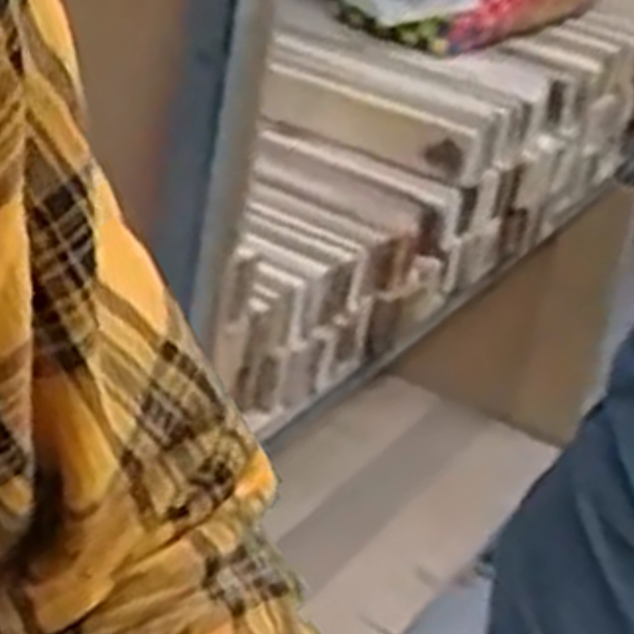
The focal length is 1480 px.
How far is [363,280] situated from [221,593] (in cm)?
76.9

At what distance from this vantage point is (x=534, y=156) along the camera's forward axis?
1.310 m

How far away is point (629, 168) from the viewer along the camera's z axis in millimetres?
1650

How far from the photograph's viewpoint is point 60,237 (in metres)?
0.294

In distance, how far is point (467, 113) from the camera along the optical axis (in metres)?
1.253

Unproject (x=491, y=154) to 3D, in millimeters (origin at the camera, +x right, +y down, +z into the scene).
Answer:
(143, -135, 1241)

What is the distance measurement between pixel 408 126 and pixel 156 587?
3.037 feet

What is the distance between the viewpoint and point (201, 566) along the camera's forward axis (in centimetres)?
36.8

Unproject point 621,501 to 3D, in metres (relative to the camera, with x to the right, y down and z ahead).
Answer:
(0.143, 0.087, 0.717)

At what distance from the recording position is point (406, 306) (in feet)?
3.923

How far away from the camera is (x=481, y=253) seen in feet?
4.270

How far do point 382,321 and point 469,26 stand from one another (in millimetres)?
368

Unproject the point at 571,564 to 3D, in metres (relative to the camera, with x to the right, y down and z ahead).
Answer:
(0.125, 0.122, 0.751)

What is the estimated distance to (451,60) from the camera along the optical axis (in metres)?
1.341

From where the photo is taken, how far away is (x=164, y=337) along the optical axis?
13.57 inches
